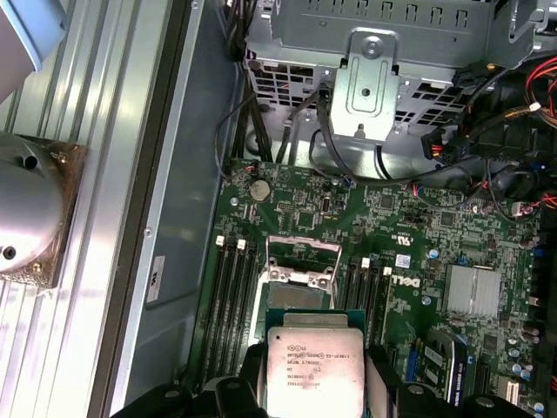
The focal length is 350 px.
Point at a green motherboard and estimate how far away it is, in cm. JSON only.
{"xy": [403, 246], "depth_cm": 32.7}
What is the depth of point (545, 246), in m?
0.31
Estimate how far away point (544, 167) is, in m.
0.29
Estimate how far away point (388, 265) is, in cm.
32.5
